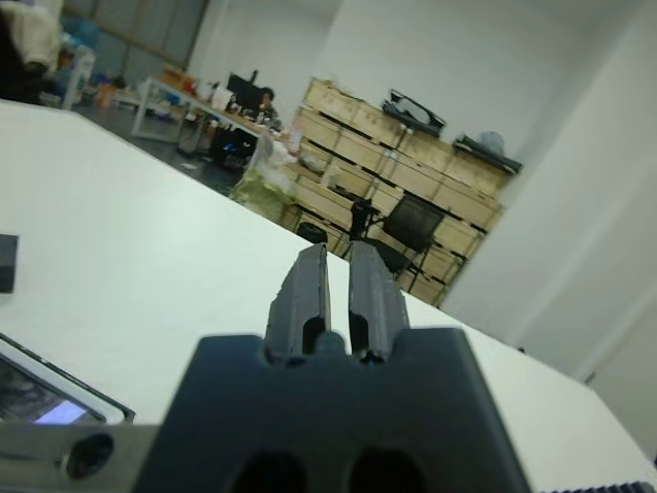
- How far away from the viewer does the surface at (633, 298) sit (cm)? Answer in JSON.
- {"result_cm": 231.4}
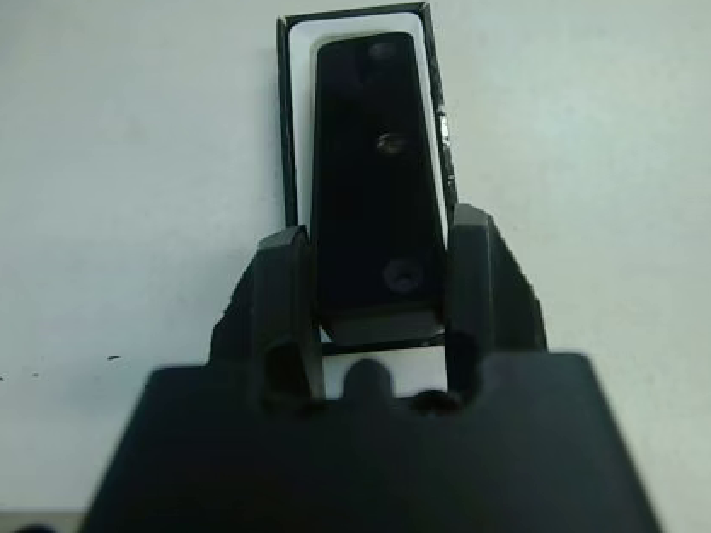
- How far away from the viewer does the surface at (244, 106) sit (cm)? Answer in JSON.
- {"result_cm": 17.9}
